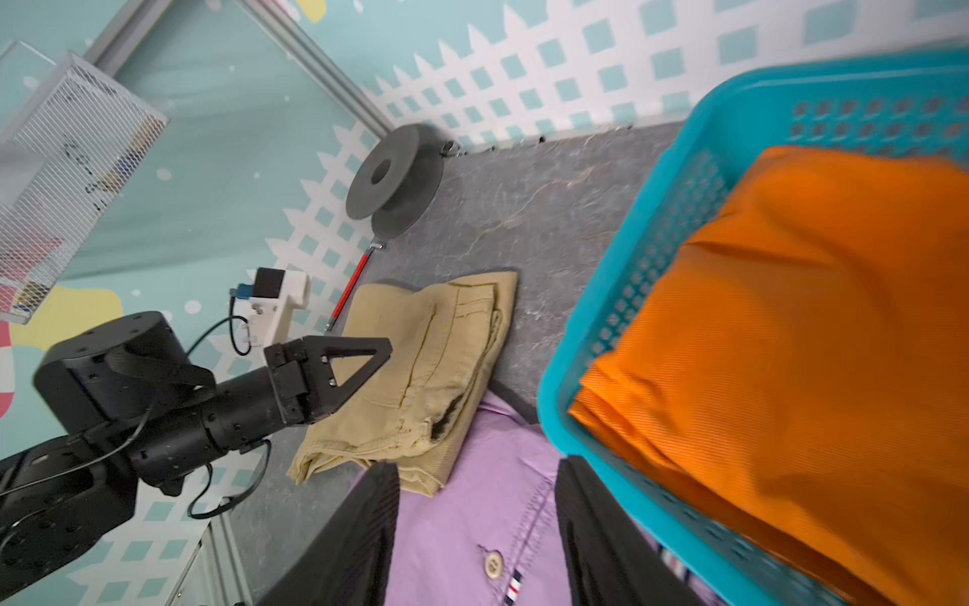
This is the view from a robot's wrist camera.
finger alignment to the teal basket at 876,106: 9.0 in right, then 3.6 in up
lateral gap from the jaws to the cloth at 778,390: 5.7 in right
forward gap from the gripper tips along the gripper's pointing direction to the teal basket at 876,106: 6.3 in
camera-to-cloth at 778,390 distance: 6.5 in
